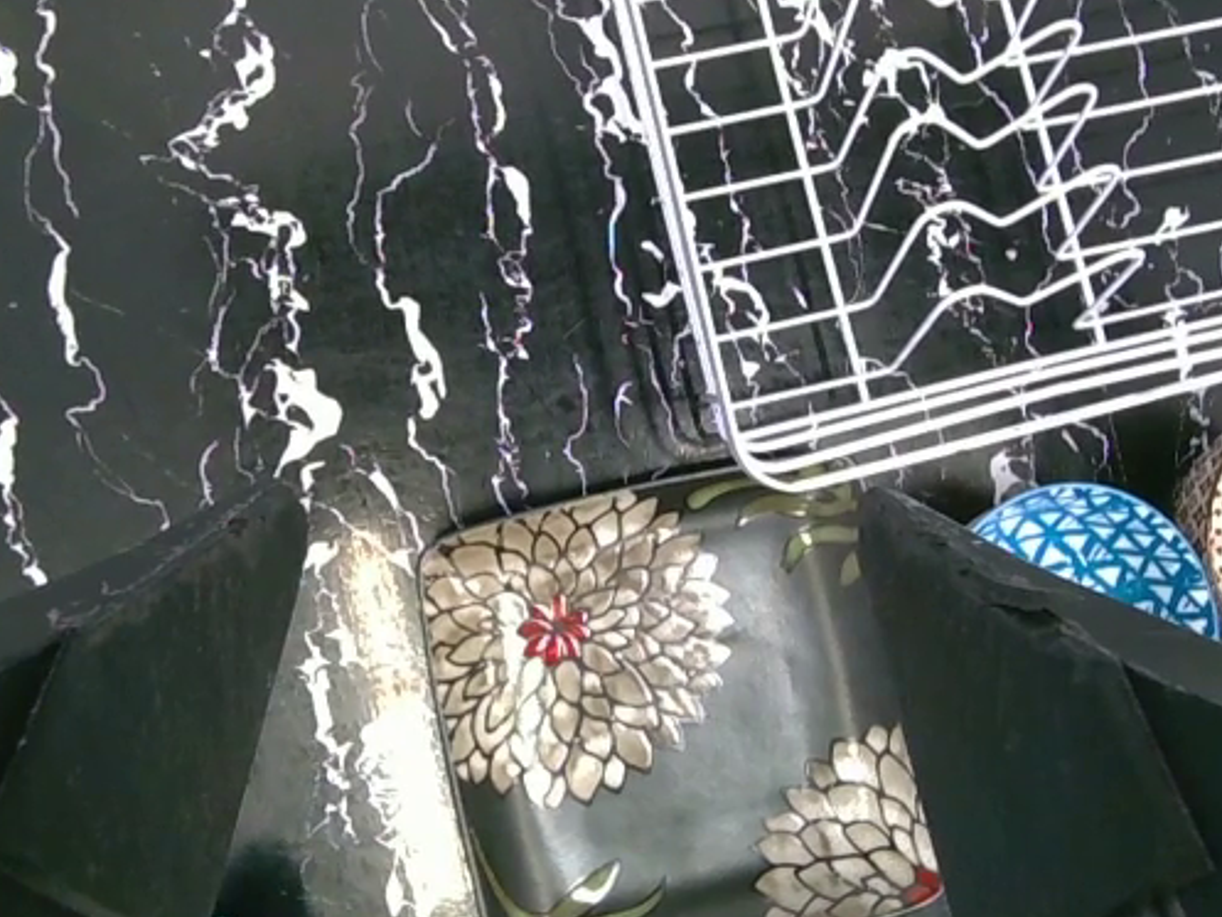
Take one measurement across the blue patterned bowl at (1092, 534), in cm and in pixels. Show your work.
Real size ≈ 8.7 cm
Opposite edges: (1010, 499), (1207, 584)
Size in the image = √((1207 - 1010)² + (584 - 499)²) = 215 px
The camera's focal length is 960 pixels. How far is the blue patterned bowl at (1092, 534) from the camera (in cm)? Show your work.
Distance = focal length × real size / size in the image = 960 × 8.7 / 215 = 38.8 cm
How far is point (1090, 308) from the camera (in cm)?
44.1
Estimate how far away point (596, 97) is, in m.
0.428
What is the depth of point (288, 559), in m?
0.141
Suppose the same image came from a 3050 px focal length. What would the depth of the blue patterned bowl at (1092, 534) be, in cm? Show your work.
Distance = focal length × real size / size in the image = 3050 × 8.7 / 215 = 123.4 cm
